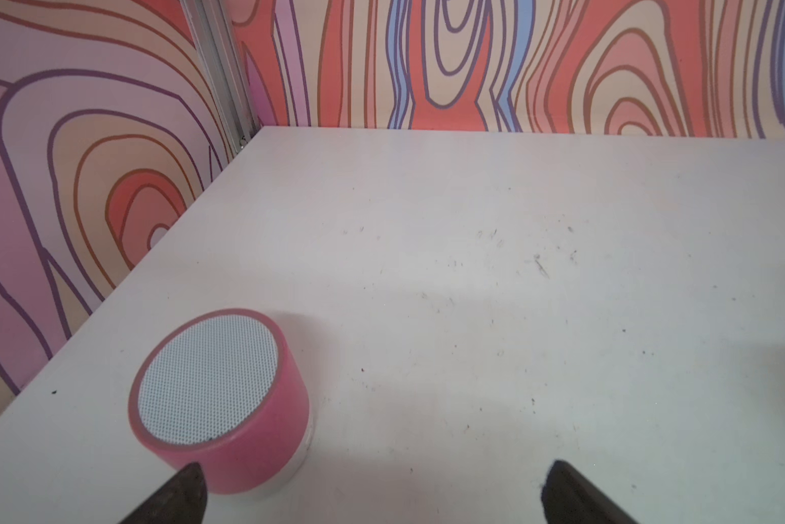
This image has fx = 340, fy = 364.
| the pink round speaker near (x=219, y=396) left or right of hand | left |
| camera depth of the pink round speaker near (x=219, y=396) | 0.129 m |
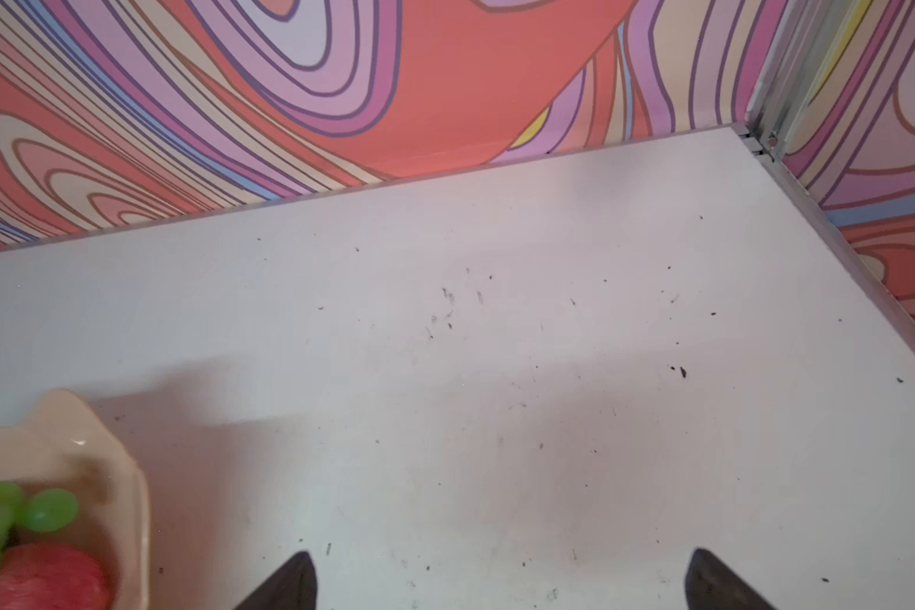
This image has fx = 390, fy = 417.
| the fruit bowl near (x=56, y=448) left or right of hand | left |
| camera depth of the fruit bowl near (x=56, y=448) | 0.235 m |
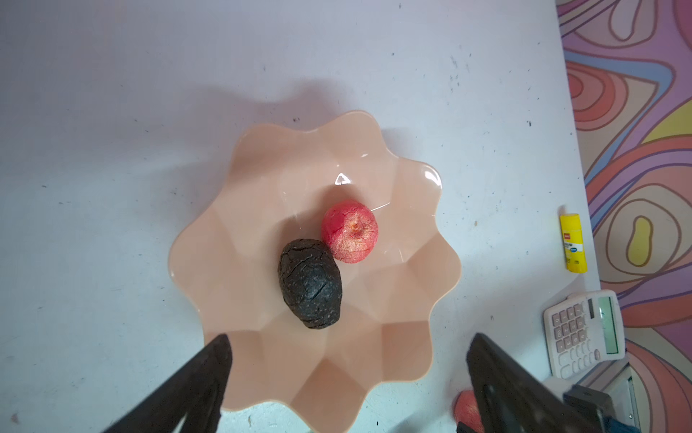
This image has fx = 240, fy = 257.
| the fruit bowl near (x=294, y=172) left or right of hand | left |
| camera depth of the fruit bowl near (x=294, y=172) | 0.231 m |
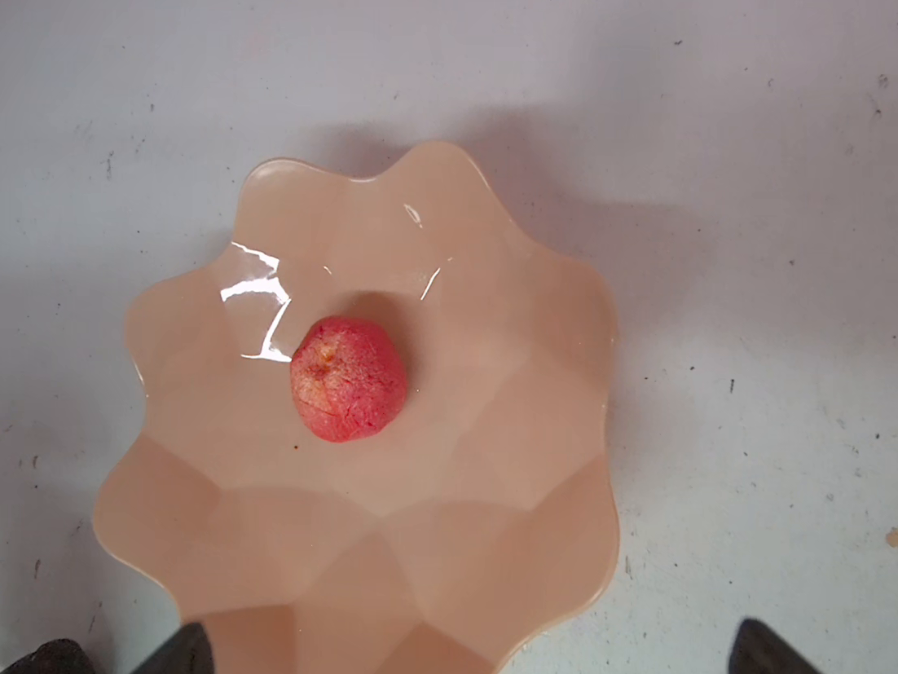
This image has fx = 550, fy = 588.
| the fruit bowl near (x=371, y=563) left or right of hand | left |
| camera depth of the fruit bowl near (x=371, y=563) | 0.276 m |
